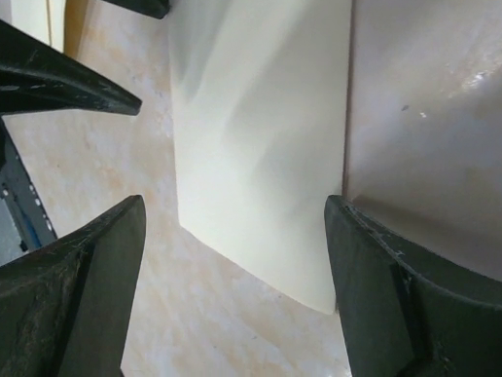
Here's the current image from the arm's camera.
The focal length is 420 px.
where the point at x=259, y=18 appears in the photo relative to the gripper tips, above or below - above
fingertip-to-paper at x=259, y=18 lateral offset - 9mm to the right
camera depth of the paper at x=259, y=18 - 163mm
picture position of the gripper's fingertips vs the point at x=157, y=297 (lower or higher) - higher
